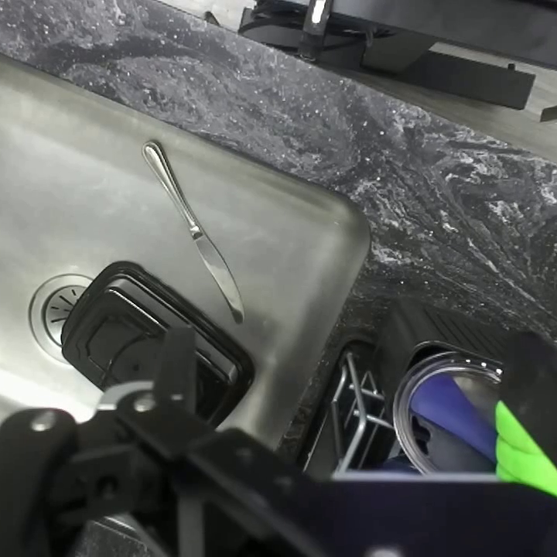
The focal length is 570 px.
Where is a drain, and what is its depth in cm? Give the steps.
Pixel: (60, 291)
Edges: (30, 302), (67, 316)
Apparent span = √((67 - 30)² + (316 - 302)²) = 40 px
Physical span ≈ 4.8 cm
Distance from the camera = focal length · physical span / apparent span = 570 · 4.8 / 40 = 68.4 cm
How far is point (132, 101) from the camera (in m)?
0.495
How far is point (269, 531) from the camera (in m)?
0.078
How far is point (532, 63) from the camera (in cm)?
48.3
